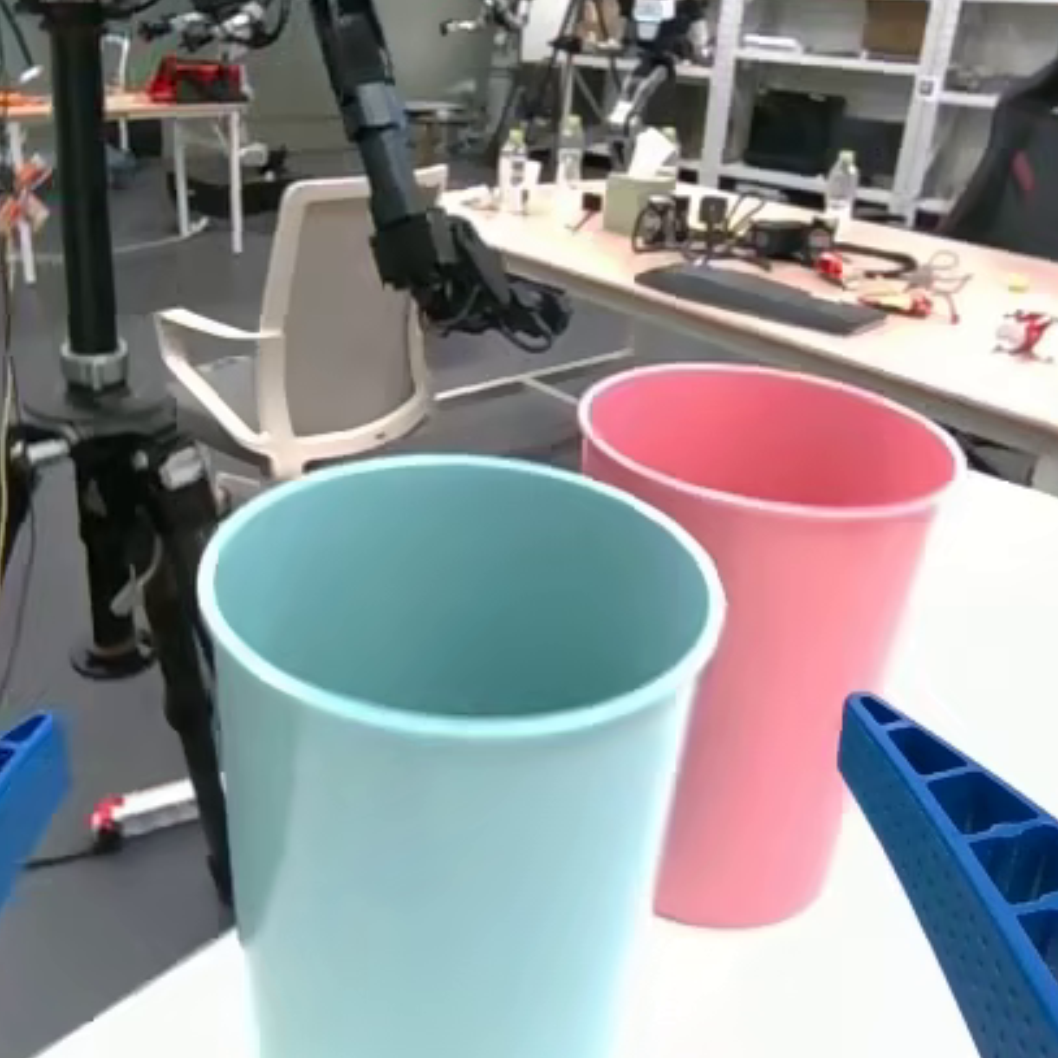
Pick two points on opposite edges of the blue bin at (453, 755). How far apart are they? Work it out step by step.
True size ≈ 13.4 cm
Edges: (234, 863), (662, 813)
Size in the image = √((662 - 234)² + (863 - 813)²) = 431 px
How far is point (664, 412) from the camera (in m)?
0.515
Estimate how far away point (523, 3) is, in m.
7.485
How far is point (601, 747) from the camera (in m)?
0.266
